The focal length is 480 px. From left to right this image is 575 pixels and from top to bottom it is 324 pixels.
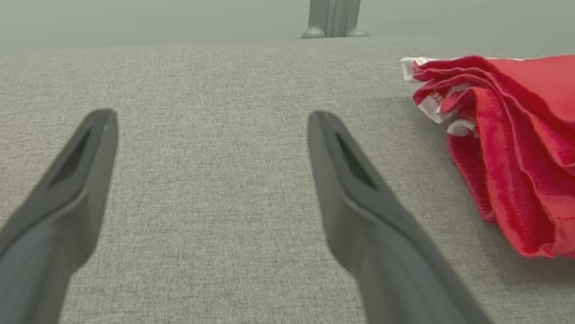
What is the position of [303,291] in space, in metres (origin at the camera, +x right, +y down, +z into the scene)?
(0.006, 0.059, 0.235)

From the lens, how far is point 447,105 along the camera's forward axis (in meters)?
0.28

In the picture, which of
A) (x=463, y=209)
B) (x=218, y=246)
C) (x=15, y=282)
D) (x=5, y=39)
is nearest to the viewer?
(x=15, y=282)

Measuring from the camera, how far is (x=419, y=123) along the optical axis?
0.34 meters

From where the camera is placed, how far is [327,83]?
381 mm

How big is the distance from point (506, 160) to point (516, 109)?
2.4 centimetres

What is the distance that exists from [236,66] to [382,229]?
33.6cm

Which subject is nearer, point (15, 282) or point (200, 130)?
point (15, 282)

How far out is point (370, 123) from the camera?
337 mm

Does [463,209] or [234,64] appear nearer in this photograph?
[463,209]

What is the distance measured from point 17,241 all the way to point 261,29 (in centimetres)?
73.0

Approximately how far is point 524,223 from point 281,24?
59.1 cm

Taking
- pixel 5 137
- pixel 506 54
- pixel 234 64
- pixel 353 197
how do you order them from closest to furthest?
pixel 353 197 → pixel 5 137 → pixel 234 64 → pixel 506 54

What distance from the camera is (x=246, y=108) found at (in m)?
0.34

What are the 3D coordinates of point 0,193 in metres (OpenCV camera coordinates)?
(-0.172, 0.021, 0.265)

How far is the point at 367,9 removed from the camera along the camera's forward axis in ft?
2.48

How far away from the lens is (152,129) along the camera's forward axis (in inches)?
12.54

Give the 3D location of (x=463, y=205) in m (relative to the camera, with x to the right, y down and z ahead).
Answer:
(0.094, 0.022, 0.283)

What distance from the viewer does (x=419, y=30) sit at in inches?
31.24

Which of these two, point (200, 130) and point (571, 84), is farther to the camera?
point (200, 130)

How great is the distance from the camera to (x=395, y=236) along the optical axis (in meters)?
0.08

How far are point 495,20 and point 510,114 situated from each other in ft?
2.09

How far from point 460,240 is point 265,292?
10.4 cm
